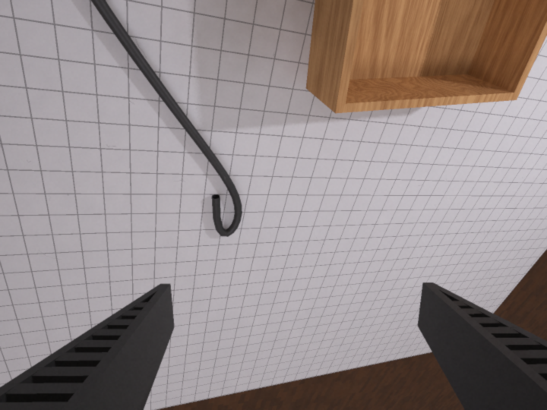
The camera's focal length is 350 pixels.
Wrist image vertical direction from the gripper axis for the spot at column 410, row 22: up
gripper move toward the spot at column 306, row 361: 4.2 cm to the right, 29.4 cm down, 32.6 cm forward
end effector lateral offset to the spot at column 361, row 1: 4.0 cm to the right
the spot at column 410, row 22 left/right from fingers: 9.4 cm to the right
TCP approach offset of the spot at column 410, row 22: 17.4 cm
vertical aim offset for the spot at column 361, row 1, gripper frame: 12.2 cm up
